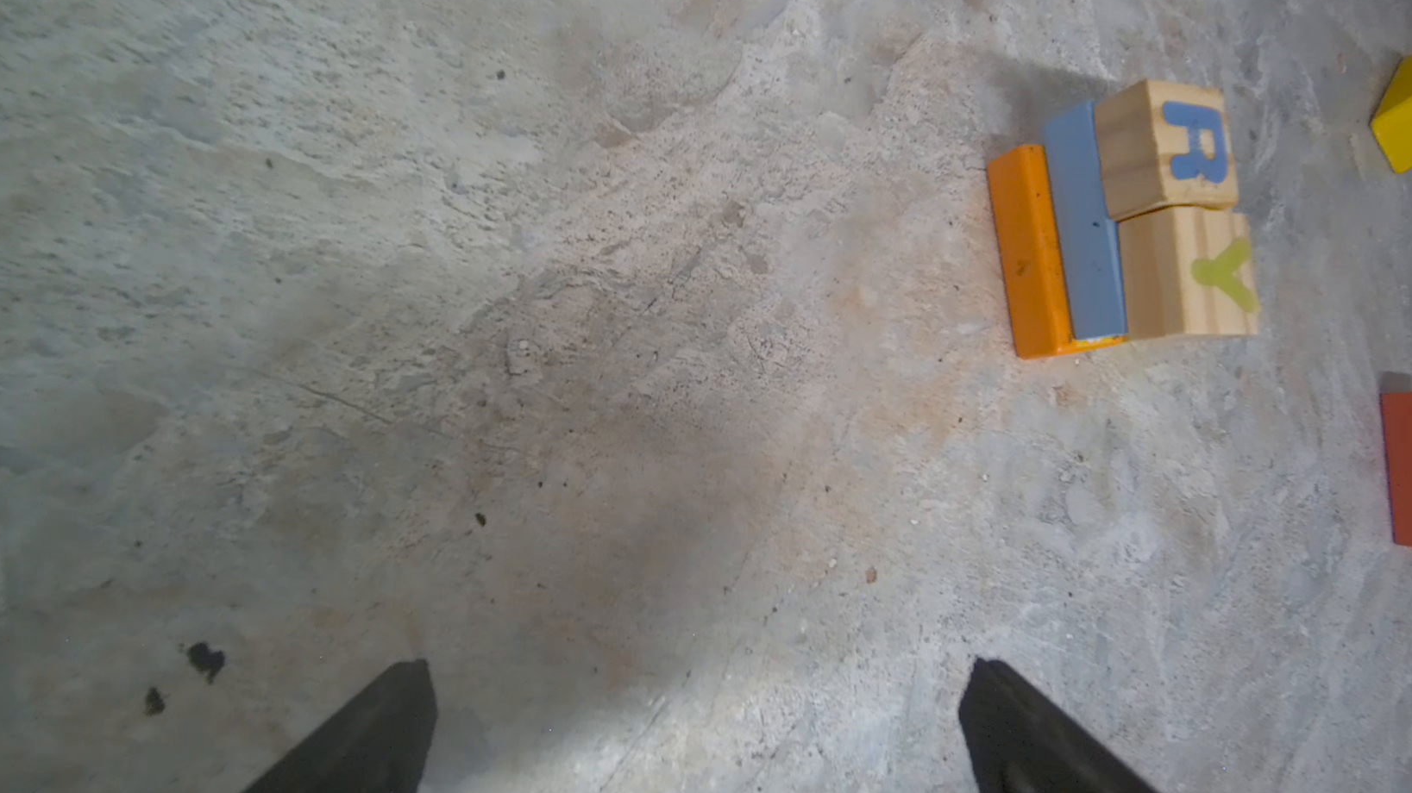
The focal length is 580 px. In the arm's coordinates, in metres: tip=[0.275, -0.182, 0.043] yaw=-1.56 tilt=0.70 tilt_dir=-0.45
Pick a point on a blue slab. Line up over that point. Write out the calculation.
Blue slab: at (1082, 229)
Going straight down, the gripper lands at: (632, 628)
Error right in the picture ≈ 0.120 m
Error up in the picture ≈ 0.093 m
Picture right, in the arm's axes = (cos(yaw), sin(yaw)) = (cos(-1.56), sin(-1.56)) = (0.011, -1.000)
Picture up, in the arm's axes = (-sin(yaw), cos(yaw)) = (1.000, 0.011)
Move = error right * picture right + error up * picture up = 0.120 * (0.011, -1.000) + 0.093 * (1.000, 0.011) = (0.094, -0.119) m
Goal = tip + move = (0.275, -0.182) + (0.094, -0.119) = (0.369, -0.301) m
Distance to move = sqrt(0.094^2 + (-0.119)^2) = 0.152 m
Already lined up (within 0.02 m)? 0.152 >= 0.02, so no
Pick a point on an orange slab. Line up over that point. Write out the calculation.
Orange slab: at (1030, 258)
Going straight down, the gripper lands at: (632, 628)
Error right in the picture ≈ 0.115 m
Error up in the picture ≈ 0.089 m
Picture right, in the arm's axes = (cos(yaw), sin(yaw)) = (cos(-1.56), sin(-1.56)) = (0.011, -1.000)
Picture up, in the arm's axes = (-sin(yaw), cos(yaw)) = (1.000, 0.011)
Move = error right * picture right + error up * picture up = 0.115 * (0.011, -1.000) + 0.089 * (1.000, 0.011) = (0.090, -0.114) m
Goal = tip + move = (0.275, -0.182) + (0.090, -0.114) = (0.365, -0.296) m
Distance to move = sqrt(0.090^2 + (-0.114)^2) = 0.145 m
Already lined up (within 0.02 m)? 0.145 >= 0.02, so no
